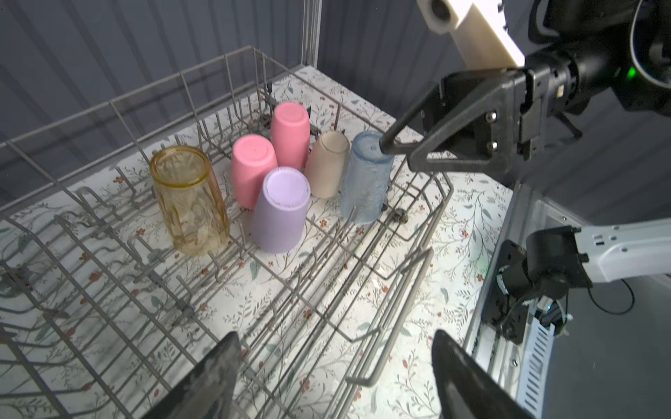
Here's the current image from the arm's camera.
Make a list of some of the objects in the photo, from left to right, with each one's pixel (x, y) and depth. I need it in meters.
1. metal dish rack: [100, 318]; 0.334 m
2. yellow glass: [190, 201]; 0.276 m
3. pink cup: [254, 156]; 0.344 m
4. purple cup: [282, 206]; 0.285 m
5. pink cup: [290, 134]; 0.402 m
6. beige cup: [324, 168]; 0.397 m
7. blue glass: [366, 181]; 0.358 m

